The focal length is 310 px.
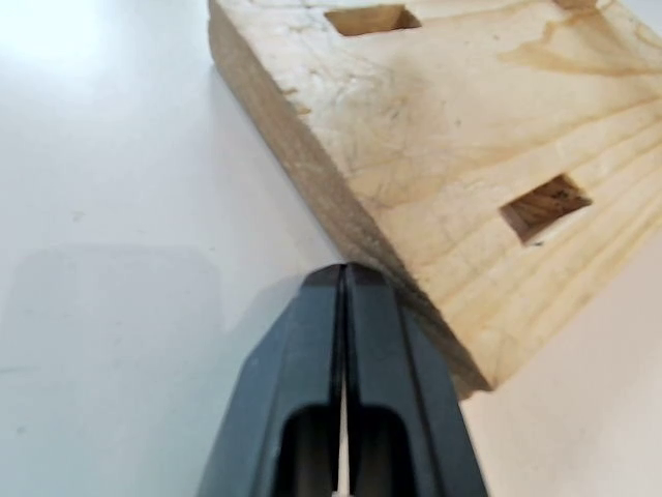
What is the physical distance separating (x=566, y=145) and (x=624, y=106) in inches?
2.02

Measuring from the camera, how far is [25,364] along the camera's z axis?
74 millimetres

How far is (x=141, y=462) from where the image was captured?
73mm

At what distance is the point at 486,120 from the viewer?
104 mm

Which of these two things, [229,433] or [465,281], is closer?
[229,433]

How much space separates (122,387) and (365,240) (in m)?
0.072

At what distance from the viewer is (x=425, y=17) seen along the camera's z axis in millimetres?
117

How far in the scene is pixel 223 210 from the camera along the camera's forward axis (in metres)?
0.101

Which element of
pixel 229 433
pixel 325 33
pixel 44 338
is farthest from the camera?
pixel 325 33

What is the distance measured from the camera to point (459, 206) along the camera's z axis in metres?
0.089

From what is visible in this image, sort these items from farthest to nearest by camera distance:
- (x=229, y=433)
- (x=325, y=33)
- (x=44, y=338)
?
(x=325, y=33), (x=44, y=338), (x=229, y=433)

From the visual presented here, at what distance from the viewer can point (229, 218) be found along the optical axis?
101mm

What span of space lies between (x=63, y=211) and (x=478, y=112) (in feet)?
0.428

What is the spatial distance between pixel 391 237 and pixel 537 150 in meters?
0.067

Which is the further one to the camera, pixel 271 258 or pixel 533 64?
pixel 533 64

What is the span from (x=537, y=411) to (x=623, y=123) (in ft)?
0.388

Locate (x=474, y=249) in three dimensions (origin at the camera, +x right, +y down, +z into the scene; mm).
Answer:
(37, -4, 85)

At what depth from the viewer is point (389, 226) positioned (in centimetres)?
8.1

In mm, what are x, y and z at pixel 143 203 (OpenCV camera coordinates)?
(-59, -18, 96)

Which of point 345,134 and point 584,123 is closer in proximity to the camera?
point 345,134

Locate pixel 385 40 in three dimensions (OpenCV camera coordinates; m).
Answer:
(0.016, -0.075, 0.107)

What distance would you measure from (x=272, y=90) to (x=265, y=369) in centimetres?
7.9

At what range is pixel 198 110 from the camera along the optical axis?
114 mm
